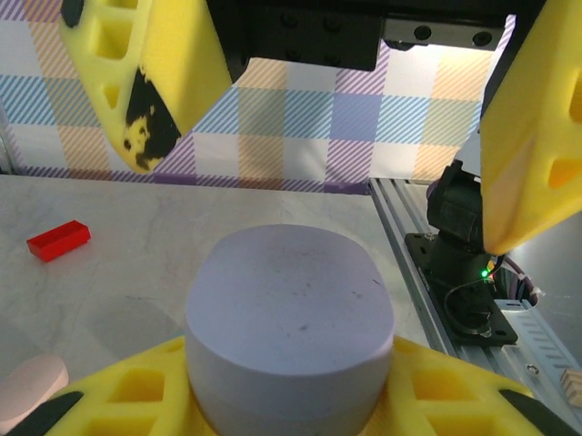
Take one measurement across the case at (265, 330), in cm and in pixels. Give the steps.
Real size ≈ 3.6 cm
Edge pixels: (186, 330), (394, 330)
Size in the image = 394 - 186 = 208 px
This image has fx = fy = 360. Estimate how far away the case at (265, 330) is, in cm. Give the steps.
Distance from the camera = focal length × real size / size in the image = 360 × 3.6 / 208 = 6.2 cm
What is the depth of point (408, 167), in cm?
71.5
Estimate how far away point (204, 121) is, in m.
0.677
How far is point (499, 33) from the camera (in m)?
0.117
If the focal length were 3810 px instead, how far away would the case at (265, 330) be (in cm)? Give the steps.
Distance from the camera = focal length × real size / size in the image = 3810 × 3.6 / 208 = 65.9 cm
